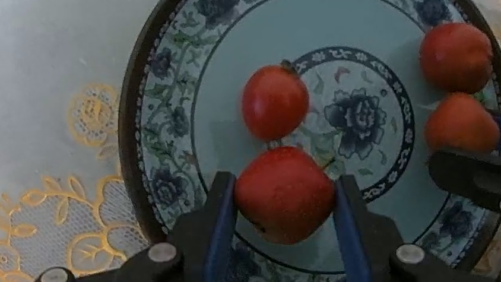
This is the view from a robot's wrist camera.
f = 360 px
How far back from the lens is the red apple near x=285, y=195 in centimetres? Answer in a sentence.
From where the picture was taken, the red apple near x=285, y=195 is about 10.6 cm away.
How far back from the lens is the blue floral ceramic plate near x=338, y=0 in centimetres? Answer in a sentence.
From where the picture was taken, the blue floral ceramic plate near x=338, y=0 is about 15.9 cm away.
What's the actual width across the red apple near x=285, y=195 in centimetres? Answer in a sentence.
To fit around the red apple near x=285, y=195, the fingers should spread 3.0 cm.
